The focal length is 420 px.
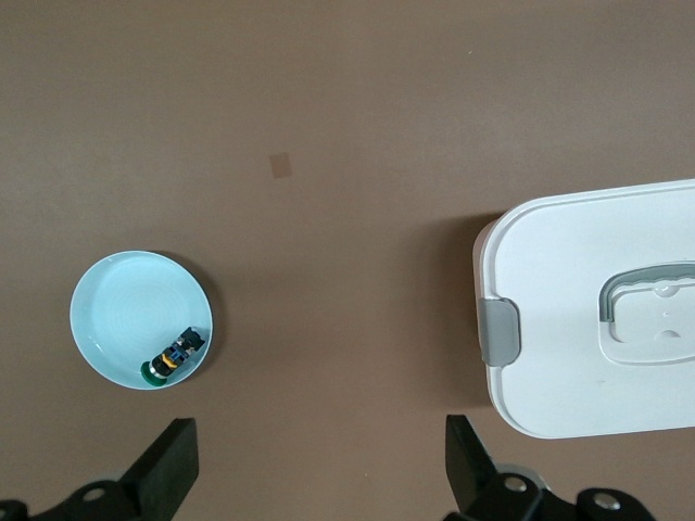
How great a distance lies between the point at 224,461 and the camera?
0.585 metres

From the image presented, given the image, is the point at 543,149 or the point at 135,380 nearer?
the point at 543,149

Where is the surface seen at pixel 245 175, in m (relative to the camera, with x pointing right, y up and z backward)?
(-0.132, 0.113, -0.528)

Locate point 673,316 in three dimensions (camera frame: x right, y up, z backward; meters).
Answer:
(0.301, -0.048, -0.389)

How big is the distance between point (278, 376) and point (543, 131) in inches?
18.09

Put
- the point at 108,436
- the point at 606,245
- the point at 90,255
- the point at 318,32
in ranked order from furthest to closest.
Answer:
the point at 108,436 → the point at 90,255 → the point at 318,32 → the point at 606,245

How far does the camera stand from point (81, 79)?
1.692 ft

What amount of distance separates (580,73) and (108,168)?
595 millimetres

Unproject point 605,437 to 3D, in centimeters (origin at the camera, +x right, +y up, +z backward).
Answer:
(34.6, -23.5, -56.7)

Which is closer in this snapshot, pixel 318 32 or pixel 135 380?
pixel 318 32

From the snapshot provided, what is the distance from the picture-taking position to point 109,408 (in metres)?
0.578

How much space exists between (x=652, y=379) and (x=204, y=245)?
1.686 feet

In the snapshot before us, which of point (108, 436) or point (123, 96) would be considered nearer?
point (123, 96)

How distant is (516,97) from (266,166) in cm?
31.7

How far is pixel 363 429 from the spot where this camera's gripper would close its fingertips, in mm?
441

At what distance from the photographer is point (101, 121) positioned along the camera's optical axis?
52.2cm

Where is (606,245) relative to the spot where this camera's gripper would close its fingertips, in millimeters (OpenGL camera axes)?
(241, 80, -213)

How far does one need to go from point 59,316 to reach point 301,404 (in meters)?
0.346

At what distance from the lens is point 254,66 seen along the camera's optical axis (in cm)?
50.9

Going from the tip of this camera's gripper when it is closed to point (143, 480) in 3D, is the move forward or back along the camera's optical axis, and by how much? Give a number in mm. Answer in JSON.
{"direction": "back", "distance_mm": 51}

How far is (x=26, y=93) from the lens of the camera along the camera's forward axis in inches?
20.47

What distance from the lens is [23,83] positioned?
51.8cm

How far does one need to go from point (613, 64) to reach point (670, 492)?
0.573 metres

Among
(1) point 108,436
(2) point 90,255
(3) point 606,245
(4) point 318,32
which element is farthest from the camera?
(1) point 108,436

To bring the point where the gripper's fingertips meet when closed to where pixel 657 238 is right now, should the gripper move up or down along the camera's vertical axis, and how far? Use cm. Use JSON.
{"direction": "up", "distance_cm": 8.7}

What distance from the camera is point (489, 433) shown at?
0.570 metres

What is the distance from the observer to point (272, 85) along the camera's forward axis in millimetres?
511
